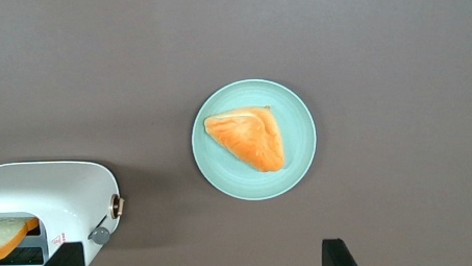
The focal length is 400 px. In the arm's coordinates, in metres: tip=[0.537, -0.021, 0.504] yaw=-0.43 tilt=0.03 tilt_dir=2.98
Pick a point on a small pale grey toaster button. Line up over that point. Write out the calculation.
Small pale grey toaster button: pixel (101, 235)
Going straight down, the gripper lands at: (238, 89)
Error right in the image ≈ -0.185 m
Error up in the image ≈ -0.180 m
Image right, in the arm's axes = (cos(yaw), sin(yaw)) = (cos(-0.43), sin(-0.43)) = (0.909, -0.417)
Image up, in the arm's axes = (-sin(yaw), cos(yaw)) = (0.417, 0.909)
Move = error right * image right + error up * image up = -0.185 * (0.909, -0.417) + (-0.180) * (0.417, 0.909) = (-0.243, -0.086) m
Target = tip + move = (0.537, -0.021) + (-0.243, -0.086) = (0.294, -0.107) m
Distance to move = sqrt((-0.243)^2 + (-0.086)^2) = 0.258 m
Already lined up (within 0.02 m)? 0.258 >= 0.02, so no
